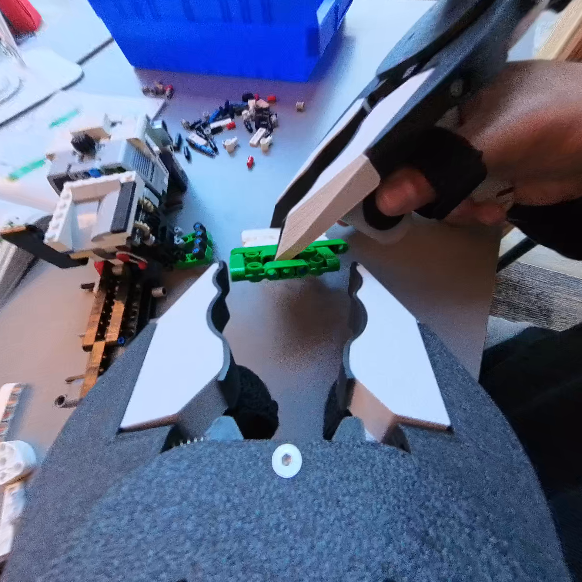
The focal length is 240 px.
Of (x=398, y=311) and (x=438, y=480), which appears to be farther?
(x=398, y=311)

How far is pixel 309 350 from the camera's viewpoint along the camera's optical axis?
163 mm

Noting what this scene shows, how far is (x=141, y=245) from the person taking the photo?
17.0 cm

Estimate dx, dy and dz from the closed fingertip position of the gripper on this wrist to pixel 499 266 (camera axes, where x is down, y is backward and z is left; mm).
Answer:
(-53, -517, -572)

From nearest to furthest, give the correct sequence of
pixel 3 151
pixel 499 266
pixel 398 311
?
pixel 398 311
pixel 3 151
pixel 499 266

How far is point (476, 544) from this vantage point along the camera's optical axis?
0.130ft

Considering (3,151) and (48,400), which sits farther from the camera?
(3,151)

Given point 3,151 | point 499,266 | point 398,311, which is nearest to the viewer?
point 398,311

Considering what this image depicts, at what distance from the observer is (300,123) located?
0.263 meters

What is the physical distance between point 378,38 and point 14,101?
49.9 centimetres

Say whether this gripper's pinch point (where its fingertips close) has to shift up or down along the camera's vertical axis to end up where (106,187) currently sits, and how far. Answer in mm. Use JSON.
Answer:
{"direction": "up", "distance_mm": 52}

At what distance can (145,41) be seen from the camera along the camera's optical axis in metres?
0.311

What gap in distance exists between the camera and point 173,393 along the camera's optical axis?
2.62 inches

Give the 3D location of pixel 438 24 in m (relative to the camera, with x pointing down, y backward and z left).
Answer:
(-0.118, -0.108, -0.065)

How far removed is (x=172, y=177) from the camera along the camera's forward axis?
22.3 centimetres

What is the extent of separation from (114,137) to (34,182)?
0.477ft

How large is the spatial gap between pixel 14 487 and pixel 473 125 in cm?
31.0

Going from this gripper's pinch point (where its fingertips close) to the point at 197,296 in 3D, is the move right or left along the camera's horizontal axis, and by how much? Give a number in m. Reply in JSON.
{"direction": "left", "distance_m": 0.040}

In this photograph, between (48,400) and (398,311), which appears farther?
(48,400)

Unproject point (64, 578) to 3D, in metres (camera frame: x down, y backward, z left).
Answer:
(0.043, -0.036, 0.034)

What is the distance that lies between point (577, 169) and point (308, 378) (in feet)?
0.559

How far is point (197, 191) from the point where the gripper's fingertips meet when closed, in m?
0.147

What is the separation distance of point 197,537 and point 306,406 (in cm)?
11.5

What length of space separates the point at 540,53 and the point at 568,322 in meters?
0.799

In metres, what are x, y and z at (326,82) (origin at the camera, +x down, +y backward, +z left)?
(-0.248, -0.290, -0.042)

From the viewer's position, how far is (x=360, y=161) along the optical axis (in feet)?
0.335

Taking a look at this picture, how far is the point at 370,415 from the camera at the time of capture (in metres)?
0.067
